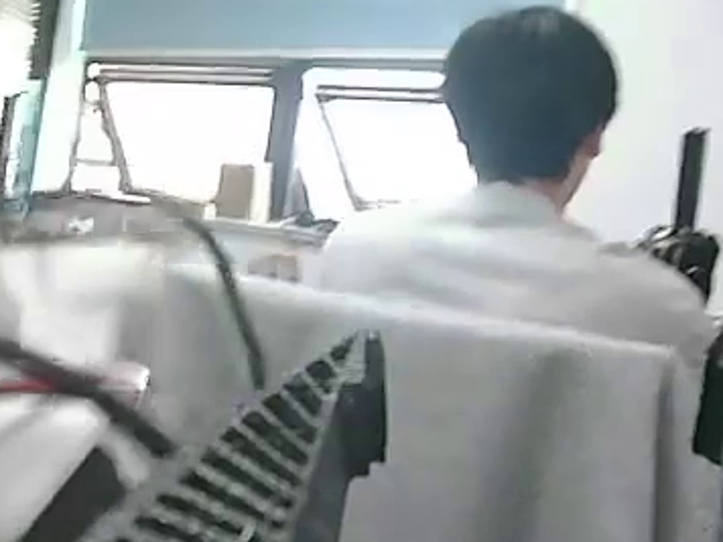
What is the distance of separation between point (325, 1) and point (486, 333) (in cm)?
204.7

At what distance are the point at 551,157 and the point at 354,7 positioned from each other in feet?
5.608

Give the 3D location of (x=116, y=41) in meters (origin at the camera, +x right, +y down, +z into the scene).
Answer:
(-0.763, -0.722, 2.942)

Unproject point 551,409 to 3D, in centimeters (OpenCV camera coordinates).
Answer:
(11.6, 8.5, 56.4)

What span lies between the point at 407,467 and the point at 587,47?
44.1 cm

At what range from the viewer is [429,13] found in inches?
89.34

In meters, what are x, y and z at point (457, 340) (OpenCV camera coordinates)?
(0.062, 0.044, 0.591)

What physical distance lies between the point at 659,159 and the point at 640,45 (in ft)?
0.833

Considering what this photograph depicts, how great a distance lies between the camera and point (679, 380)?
0.577m

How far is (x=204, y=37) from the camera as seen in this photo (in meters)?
2.731

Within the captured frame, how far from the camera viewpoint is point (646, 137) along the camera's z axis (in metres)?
1.881

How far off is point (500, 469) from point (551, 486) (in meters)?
0.032

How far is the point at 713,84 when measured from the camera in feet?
5.896

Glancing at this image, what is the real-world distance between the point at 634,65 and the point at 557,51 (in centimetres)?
119.2

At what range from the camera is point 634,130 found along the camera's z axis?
74.69 inches

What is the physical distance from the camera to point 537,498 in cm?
55.8

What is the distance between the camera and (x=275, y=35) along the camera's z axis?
257.2 centimetres

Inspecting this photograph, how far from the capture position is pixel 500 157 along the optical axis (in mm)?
832
